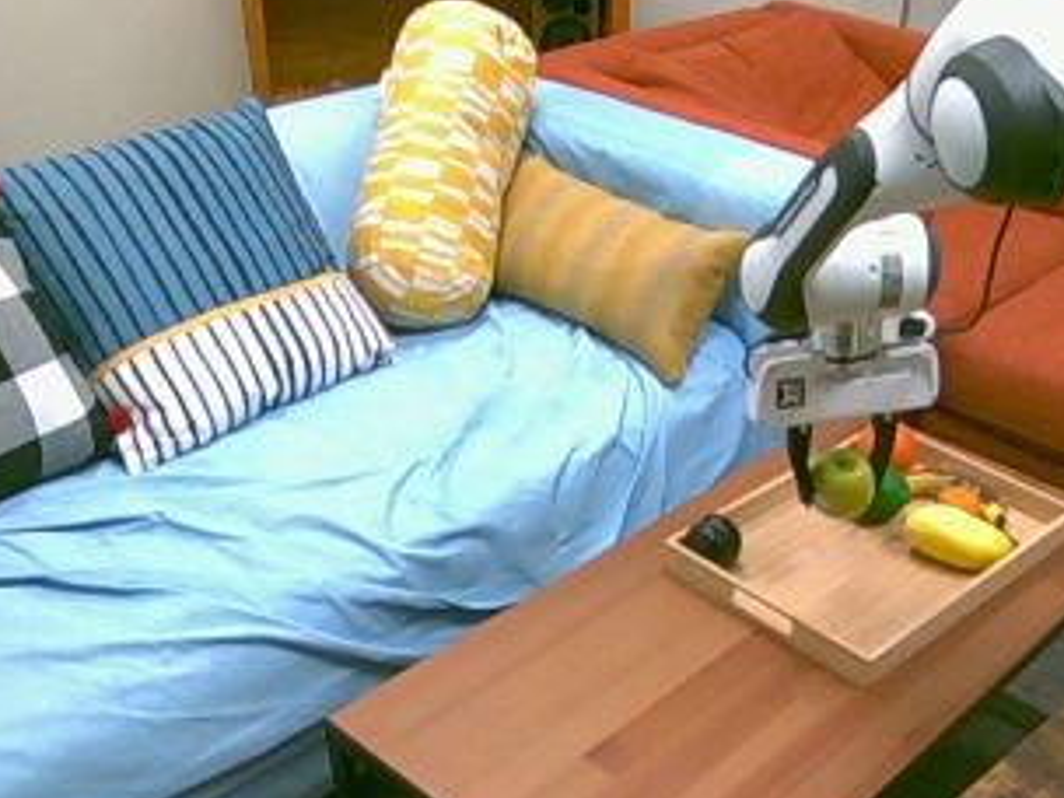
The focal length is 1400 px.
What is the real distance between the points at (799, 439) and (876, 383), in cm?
9.5
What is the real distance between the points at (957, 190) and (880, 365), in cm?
35.8
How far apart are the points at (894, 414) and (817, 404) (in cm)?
9.1
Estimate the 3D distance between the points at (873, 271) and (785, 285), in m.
0.085
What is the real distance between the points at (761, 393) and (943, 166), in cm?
38.4
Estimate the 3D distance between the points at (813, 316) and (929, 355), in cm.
21.7
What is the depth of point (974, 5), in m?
0.956
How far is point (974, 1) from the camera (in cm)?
95.7
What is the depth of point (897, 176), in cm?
107.0
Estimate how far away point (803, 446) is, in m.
1.436
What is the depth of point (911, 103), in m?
1.044
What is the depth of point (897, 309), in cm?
126.9
